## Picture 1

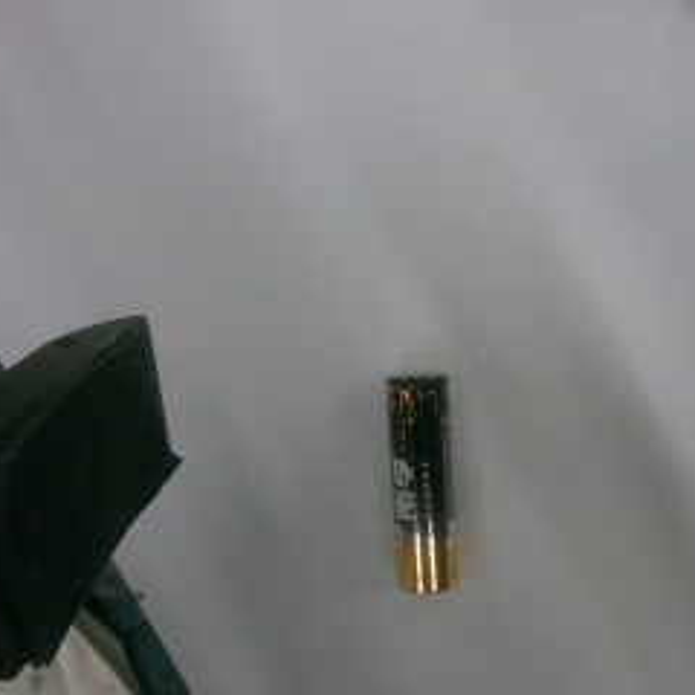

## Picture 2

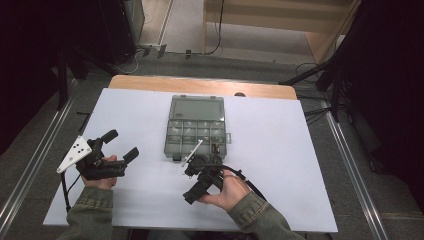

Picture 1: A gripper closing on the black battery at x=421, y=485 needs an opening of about 1.3 cm.
